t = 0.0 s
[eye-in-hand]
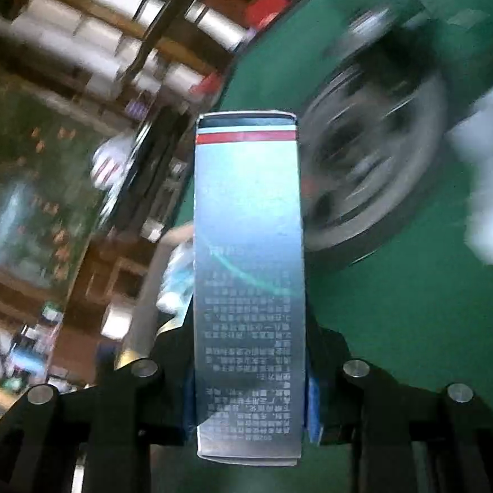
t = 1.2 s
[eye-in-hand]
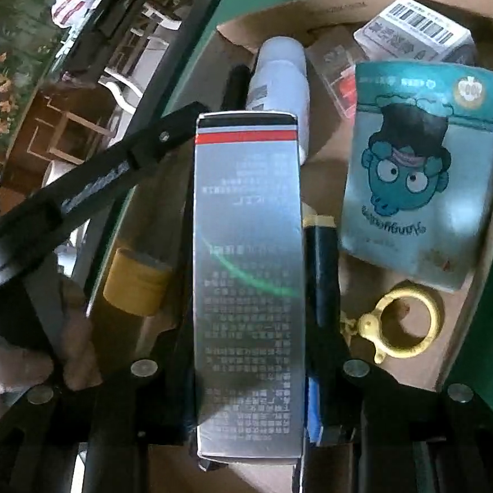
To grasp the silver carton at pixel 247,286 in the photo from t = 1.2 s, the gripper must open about 0.029m.
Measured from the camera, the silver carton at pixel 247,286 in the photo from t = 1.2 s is 0.089m away.
